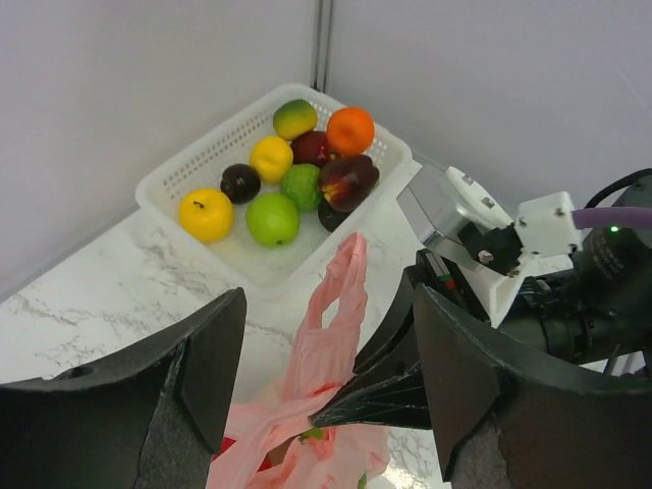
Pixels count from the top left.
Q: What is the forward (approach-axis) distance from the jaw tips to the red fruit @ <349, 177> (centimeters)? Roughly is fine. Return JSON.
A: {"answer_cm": 34}
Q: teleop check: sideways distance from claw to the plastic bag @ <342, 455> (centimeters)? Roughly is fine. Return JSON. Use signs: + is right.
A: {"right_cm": 1}
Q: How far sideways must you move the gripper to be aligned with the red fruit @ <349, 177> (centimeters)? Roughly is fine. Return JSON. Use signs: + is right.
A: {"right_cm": 3}
